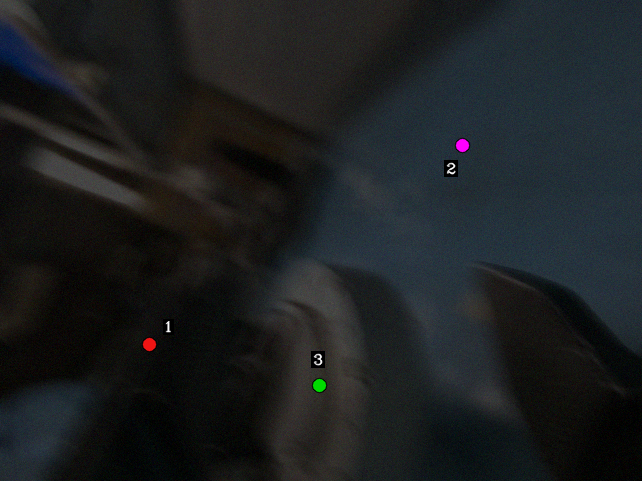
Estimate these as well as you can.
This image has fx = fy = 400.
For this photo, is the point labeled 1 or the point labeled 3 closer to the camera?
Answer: point labeled 1
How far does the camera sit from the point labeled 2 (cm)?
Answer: 29.1
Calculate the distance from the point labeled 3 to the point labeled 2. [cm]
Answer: 23.3
